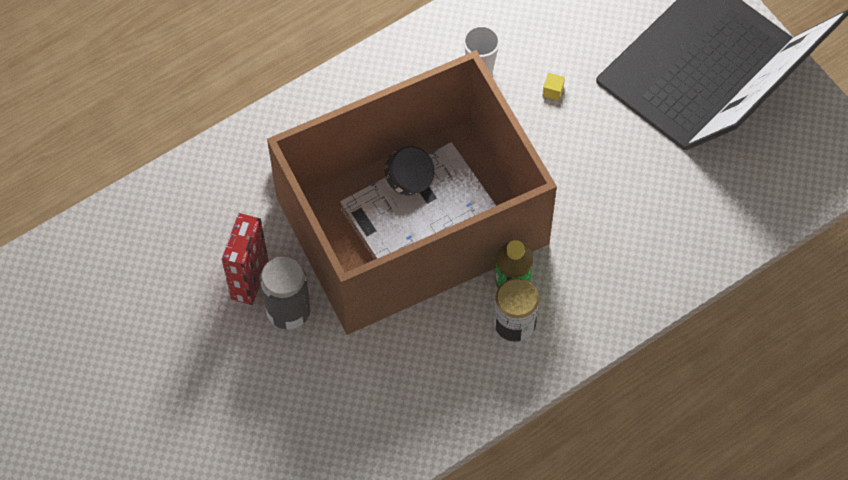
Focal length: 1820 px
### Ignore everything else; how wide is the can located at column 409, row 170, in metres?
0.09

### At what distance from the camera does the box located at column 245, row 258 appear, in metres?
3.06

### How far off is the cup located at column 483, row 44 from the box located at column 245, row 258, in metres?
0.65

